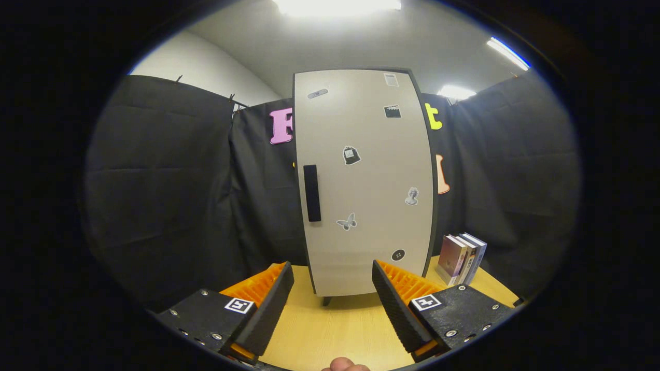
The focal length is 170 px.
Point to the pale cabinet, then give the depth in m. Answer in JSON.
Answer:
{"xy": [363, 180], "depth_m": 0.399}

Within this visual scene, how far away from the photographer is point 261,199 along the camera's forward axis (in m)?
1.02

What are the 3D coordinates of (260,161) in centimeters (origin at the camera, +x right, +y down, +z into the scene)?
(-46.5, -18.3, 105.7)

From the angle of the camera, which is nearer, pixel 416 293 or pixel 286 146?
pixel 416 293

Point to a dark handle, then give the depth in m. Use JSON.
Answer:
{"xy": [311, 193], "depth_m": 0.392}

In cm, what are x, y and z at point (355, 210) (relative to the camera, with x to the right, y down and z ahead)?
(6.2, 6.8, 40.1)

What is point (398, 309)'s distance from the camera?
0.231ft

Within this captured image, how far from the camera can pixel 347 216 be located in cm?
40.2

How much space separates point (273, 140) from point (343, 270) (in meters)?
1.04

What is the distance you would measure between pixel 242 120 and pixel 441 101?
166.8cm

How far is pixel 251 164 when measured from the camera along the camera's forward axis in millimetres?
1039

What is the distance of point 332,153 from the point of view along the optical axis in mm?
398

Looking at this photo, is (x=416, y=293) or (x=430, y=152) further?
(x=430, y=152)

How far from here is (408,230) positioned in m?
0.40

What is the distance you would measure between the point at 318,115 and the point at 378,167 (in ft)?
0.70

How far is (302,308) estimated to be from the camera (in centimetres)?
48.2

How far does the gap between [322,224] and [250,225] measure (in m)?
0.80

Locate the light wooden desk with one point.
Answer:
[335, 330]

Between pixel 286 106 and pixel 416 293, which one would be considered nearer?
pixel 416 293

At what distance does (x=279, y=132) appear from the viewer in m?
1.12
